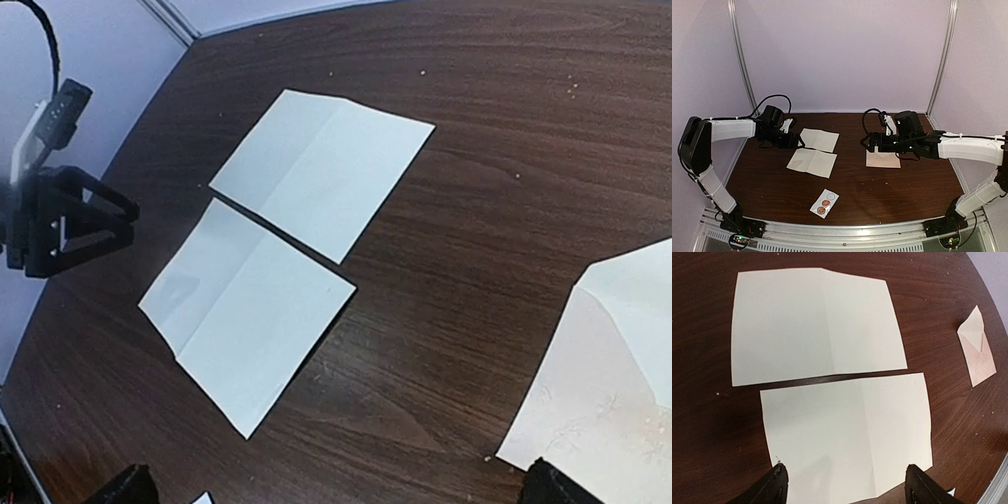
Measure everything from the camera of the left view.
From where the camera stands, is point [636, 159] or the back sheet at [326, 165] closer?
point [636, 159]
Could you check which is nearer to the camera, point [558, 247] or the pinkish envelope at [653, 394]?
the pinkish envelope at [653, 394]
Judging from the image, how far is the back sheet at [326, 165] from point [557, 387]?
26.5cm
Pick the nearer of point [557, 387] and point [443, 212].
point [557, 387]
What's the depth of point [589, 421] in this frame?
20.6cm
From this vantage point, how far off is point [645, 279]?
22.3cm
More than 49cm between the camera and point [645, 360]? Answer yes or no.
no
